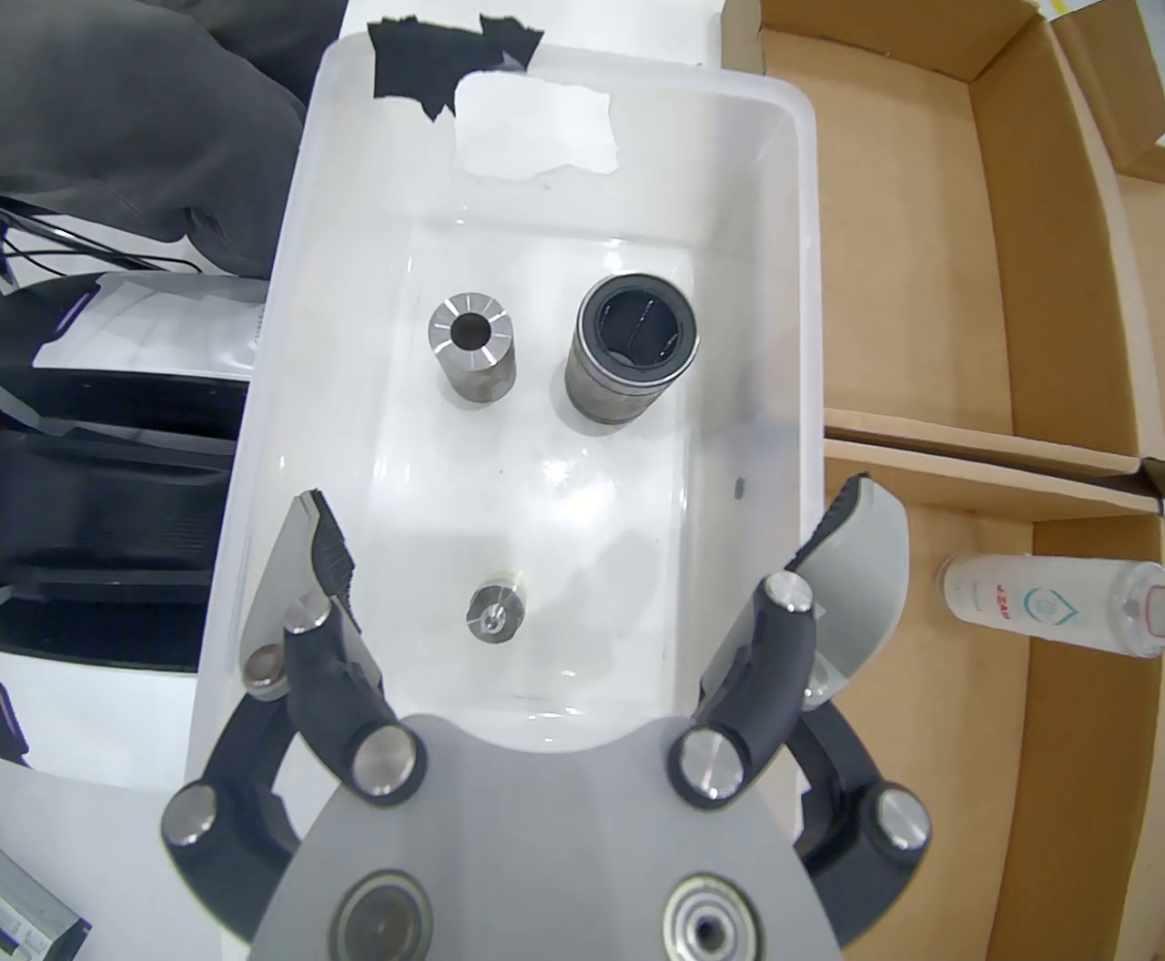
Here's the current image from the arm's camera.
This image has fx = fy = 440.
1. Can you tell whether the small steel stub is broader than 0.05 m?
Nope
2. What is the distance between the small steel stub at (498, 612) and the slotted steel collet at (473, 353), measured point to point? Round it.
Around 0.11 m
